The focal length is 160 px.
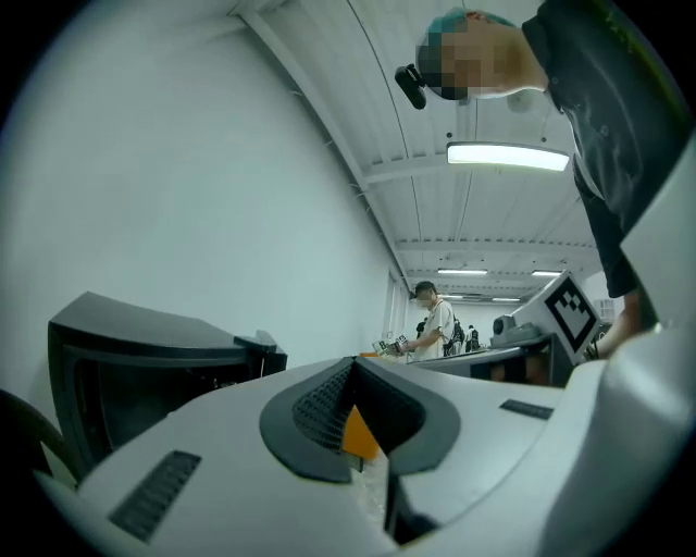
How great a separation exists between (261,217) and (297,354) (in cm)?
100.1

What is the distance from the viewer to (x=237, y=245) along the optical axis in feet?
2.520

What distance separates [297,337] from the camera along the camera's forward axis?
1.183 meters

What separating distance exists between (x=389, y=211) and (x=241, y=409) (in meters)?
2.848

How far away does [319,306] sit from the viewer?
56.31 inches

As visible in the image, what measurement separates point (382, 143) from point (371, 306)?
7.347 feet

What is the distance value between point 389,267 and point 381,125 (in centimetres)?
275.0

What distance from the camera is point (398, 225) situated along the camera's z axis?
2915 millimetres

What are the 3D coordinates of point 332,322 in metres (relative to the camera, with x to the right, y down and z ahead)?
(-0.189, 0.455, 1.622)

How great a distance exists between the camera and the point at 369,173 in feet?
5.713

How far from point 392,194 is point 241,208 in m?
2.020

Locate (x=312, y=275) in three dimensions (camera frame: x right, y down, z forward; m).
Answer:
(-0.318, -0.013, 1.350)

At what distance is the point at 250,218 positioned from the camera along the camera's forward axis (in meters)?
0.826

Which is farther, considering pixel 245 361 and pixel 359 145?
pixel 359 145

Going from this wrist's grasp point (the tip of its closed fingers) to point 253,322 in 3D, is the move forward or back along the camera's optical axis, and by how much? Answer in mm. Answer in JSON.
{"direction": "forward", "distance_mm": 750}

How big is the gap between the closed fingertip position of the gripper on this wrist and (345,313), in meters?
1.795

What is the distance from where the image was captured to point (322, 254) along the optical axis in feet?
4.809

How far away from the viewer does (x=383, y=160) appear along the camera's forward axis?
167.9cm

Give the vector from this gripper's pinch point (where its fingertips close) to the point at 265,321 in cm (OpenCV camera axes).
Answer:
(-53.2, 21.9, 82.7)

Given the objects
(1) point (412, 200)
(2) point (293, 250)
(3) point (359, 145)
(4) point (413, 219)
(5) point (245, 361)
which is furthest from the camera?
(4) point (413, 219)

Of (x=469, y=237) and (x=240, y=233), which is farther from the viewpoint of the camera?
(x=469, y=237)

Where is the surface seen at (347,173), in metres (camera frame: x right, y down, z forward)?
(-0.044, -1.263, 1.818)

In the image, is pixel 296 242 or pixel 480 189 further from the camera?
pixel 480 189

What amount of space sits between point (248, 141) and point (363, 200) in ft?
5.816

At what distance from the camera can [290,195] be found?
1089 mm

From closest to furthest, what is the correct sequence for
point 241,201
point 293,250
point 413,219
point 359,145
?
point 241,201 → point 293,250 → point 359,145 → point 413,219

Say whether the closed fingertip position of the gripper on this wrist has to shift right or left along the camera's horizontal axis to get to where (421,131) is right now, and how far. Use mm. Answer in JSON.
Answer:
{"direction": "right", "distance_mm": 680}
